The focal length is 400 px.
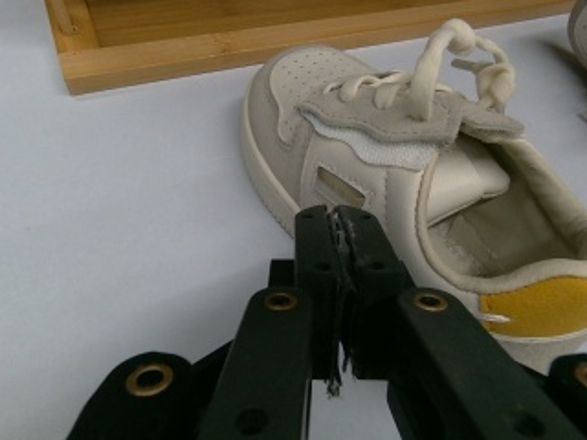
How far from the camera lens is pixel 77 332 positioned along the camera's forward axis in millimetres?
131

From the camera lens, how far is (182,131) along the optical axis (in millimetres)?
188

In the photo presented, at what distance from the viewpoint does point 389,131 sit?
115mm

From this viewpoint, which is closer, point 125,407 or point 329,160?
point 125,407

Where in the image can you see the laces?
(426, 81)

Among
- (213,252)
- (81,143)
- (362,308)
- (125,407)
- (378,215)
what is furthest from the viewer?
(81,143)

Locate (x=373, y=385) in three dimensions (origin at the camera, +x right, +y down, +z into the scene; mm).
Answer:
(27, 56, 134)

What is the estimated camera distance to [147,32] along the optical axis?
21.7 centimetres

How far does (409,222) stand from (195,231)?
0.090 metres

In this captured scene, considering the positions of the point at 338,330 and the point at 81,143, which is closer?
the point at 338,330

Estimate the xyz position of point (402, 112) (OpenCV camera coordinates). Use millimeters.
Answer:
(31, -31, 114)

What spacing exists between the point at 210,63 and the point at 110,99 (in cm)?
5.4

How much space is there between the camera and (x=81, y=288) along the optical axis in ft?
0.458

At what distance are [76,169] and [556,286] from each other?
179 millimetres

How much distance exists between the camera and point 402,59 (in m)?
0.247

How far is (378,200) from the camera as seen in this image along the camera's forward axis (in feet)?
0.360

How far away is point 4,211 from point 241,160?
95 mm

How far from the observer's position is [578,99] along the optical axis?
0.248 meters
